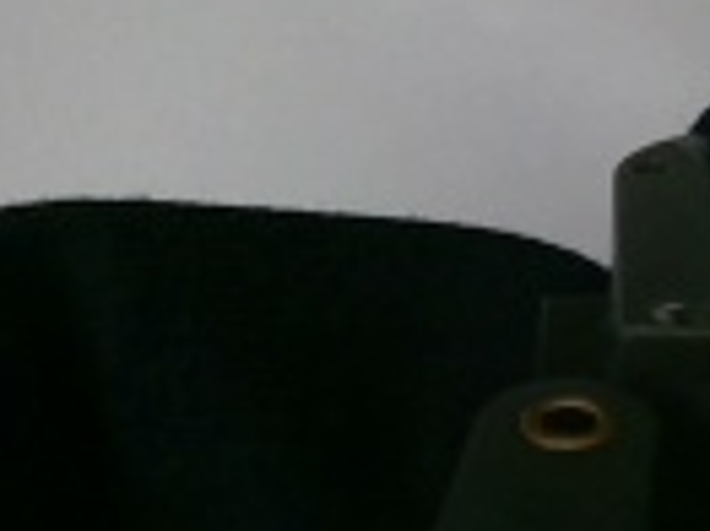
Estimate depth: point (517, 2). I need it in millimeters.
257 millimeters
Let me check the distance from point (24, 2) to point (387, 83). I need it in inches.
3.7 inches
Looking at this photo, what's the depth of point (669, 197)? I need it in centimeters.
9.2 centimeters
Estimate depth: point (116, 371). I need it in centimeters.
17.7 centimeters
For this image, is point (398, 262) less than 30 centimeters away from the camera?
yes
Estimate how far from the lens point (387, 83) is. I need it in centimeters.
25.8 centimeters
